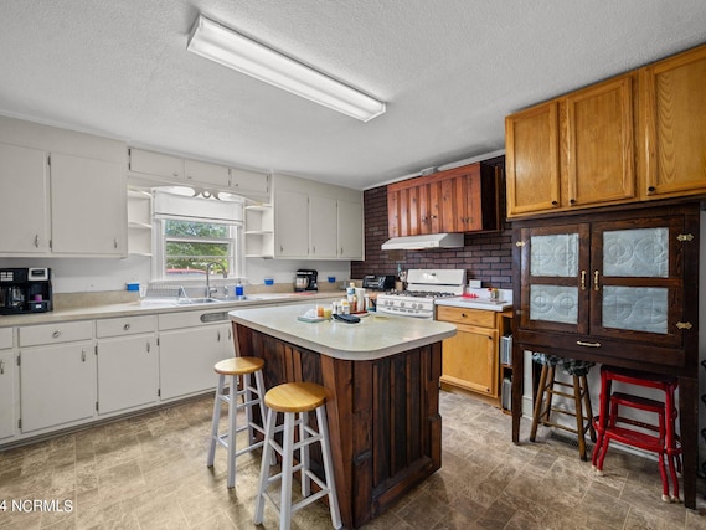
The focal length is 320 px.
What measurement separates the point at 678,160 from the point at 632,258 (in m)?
0.57

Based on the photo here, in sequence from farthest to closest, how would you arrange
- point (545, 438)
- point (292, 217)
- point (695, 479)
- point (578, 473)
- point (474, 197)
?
point (292, 217) → point (474, 197) → point (545, 438) → point (578, 473) → point (695, 479)

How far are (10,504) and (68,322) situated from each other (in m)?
1.23

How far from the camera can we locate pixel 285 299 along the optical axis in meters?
4.00

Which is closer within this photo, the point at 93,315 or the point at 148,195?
the point at 93,315

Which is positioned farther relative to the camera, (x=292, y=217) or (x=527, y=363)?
(x=292, y=217)

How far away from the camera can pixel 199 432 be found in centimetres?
265

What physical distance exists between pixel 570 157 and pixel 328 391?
7.00ft

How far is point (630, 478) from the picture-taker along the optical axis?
78.0 inches

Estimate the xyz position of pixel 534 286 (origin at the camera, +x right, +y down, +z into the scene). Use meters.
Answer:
(1.31, 0.15, 2.32)

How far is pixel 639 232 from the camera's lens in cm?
190

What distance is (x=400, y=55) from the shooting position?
6.18 ft

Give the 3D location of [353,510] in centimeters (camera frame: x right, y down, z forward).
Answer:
(0, 123, 163)

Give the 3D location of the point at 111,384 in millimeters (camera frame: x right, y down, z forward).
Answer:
(-2065, 1018, 2809)

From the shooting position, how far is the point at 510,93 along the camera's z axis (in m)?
2.29

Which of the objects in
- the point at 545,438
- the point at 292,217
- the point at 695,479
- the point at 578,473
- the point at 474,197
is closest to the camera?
the point at 695,479

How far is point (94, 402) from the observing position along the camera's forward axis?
273 cm

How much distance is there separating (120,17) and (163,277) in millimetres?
2728

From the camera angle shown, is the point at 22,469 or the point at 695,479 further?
the point at 22,469

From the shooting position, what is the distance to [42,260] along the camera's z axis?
3.01m

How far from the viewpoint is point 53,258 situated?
3056mm

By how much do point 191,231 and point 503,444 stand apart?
390 centimetres

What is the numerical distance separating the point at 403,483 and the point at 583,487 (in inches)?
42.9
